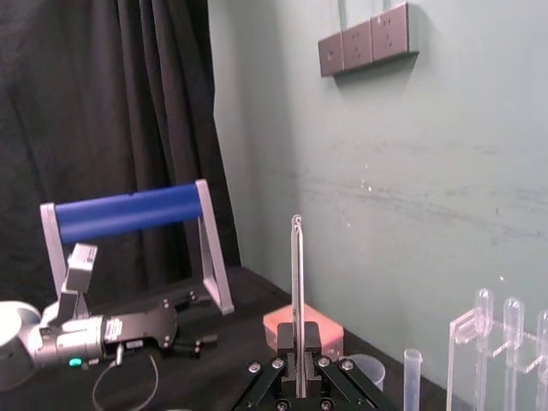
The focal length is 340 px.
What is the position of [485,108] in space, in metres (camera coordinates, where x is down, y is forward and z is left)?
(-0.178, 0.580, -0.362)

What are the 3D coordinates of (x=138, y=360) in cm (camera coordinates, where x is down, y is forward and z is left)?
(26.5, 59.3, 24.7)

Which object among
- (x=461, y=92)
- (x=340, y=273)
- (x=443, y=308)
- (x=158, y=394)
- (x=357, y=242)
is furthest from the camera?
(x=340, y=273)

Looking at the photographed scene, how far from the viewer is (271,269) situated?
1.458m

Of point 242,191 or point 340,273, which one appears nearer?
point 340,273

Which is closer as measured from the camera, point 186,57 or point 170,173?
point 186,57

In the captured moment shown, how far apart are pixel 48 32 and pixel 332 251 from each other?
116.6cm

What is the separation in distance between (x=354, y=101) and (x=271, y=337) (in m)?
0.590

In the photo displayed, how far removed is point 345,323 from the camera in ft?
3.532

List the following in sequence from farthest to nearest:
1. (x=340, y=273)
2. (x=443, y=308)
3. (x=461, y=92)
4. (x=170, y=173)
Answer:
(x=170, y=173)
(x=340, y=273)
(x=443, y=308)
(x=461, y=92)

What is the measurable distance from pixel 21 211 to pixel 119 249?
1.192ft

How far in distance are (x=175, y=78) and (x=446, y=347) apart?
3.241ft

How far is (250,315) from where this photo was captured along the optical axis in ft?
2.302

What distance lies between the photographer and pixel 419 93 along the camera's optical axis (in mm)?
679

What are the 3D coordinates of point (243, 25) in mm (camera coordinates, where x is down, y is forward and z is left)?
(-664, 1197, 121)

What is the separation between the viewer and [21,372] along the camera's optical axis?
42.4cm

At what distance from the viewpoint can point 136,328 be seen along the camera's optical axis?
464 mm

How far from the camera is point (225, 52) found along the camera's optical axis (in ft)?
4.457

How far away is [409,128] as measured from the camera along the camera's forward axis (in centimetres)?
71.6

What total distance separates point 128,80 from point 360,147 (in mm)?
772

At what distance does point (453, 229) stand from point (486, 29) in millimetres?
361

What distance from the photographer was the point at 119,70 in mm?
1137

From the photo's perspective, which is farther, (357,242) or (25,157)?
(25,157)
